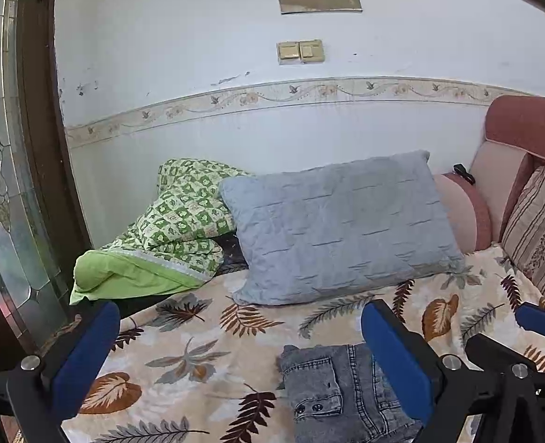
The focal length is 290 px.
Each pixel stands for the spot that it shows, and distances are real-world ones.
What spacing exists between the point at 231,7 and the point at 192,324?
1119 millimetres

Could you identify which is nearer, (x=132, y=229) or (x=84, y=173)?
(x=132, y=229)

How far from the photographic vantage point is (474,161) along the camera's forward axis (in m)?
1.02

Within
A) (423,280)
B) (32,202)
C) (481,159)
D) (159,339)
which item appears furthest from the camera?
(481,159)

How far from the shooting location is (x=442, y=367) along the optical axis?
70 millimetres

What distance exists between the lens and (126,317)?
24.28 inches

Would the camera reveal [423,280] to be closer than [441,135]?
Yes

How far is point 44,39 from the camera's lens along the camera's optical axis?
0.75 meters

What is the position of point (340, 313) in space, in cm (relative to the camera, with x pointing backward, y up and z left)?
(-66.3, -22.3, -16.8)

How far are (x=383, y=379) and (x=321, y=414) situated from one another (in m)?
0.12

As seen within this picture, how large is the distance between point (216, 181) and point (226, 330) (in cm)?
50.1

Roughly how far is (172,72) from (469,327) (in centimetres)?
129.0

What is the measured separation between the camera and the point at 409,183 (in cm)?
78.0

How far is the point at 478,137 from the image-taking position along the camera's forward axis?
1.01 m

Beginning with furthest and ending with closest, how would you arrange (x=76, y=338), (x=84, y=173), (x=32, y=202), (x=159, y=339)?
1. (x=84, y=173)
2. (x=32, y=202)
3. (x=159, y=339)
4. (x=76, y=338)

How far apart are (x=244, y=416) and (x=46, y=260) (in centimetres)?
99.2

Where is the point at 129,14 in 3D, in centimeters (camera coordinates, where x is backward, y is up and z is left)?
(-88.1, 89.9, 58.4)

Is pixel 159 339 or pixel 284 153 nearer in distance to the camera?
pixel 159 339

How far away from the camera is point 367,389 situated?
14.99 inches

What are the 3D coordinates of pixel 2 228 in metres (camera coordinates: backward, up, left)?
(-0.659, -0.029, 0.919)

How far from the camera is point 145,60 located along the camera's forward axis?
0.97 metres

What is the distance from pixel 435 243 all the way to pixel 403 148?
0.49 m

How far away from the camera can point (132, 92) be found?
101.3 centimetres
